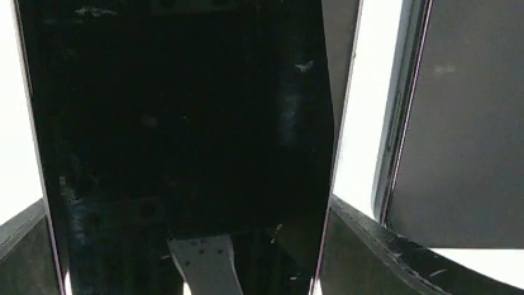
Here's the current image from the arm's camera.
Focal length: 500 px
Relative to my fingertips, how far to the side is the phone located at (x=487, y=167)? 9 centimeters right
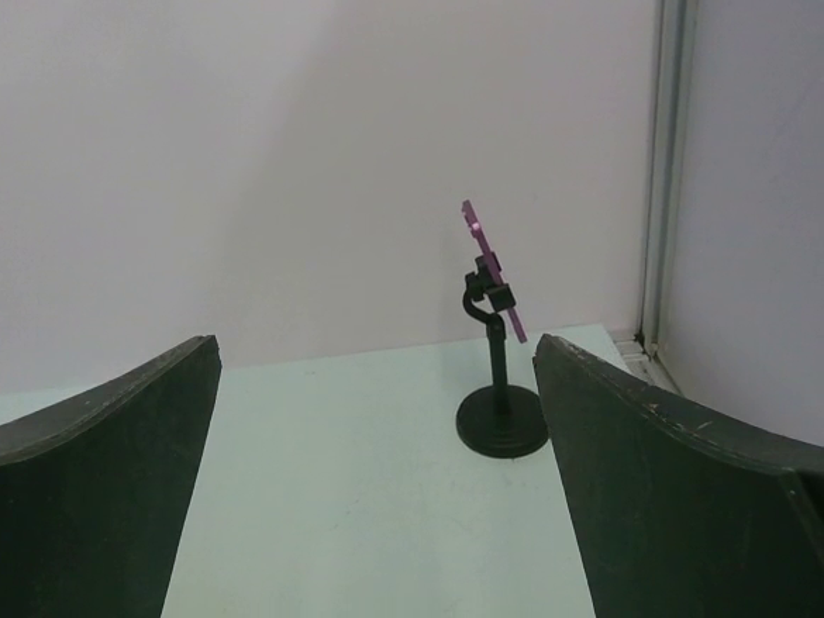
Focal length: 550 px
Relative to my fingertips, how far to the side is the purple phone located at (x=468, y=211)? 9 centimeters right
